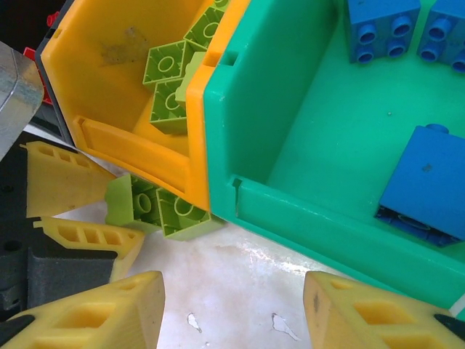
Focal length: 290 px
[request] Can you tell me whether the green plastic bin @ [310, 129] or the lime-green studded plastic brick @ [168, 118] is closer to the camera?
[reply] green plastic bin
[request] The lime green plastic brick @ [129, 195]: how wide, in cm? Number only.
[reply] 3.1
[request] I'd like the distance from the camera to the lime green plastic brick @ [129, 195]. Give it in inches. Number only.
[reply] 6.7
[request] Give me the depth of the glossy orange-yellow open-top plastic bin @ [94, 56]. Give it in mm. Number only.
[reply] 183
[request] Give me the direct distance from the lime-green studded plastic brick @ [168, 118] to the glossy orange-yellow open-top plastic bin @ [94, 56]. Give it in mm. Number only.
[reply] 60
